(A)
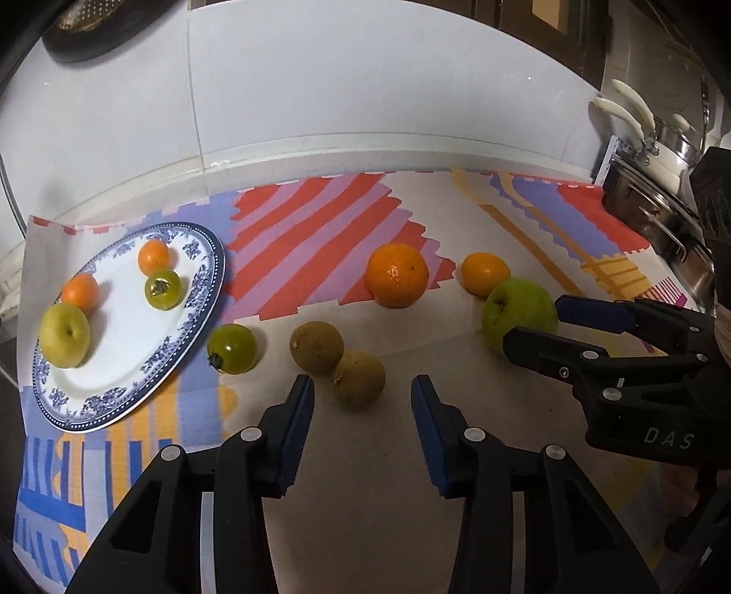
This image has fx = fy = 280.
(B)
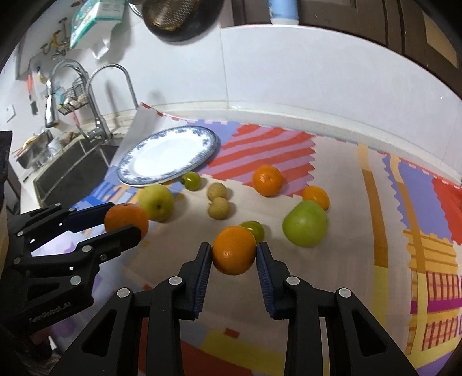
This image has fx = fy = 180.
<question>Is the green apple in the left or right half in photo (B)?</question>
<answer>right</answer>
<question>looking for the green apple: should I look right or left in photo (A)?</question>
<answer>right</answer>
